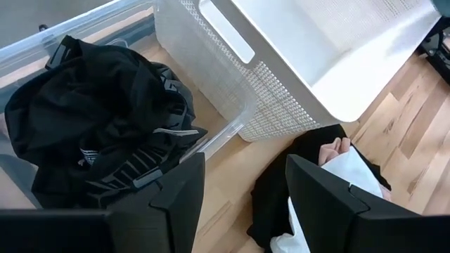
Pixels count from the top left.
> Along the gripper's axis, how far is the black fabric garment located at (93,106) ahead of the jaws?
About 9.7cm.
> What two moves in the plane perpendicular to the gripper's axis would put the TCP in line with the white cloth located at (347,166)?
In the tool frame, pointing the fingers straight at the white cloth located at (347,166) calls for a shift of 18.7cm right and 12.9cm down.
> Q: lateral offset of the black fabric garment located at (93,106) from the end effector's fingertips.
Something like 12.8cm left.
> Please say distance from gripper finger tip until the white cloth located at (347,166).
The fingertips are 32.5cm from the white cloth located at (347,166).
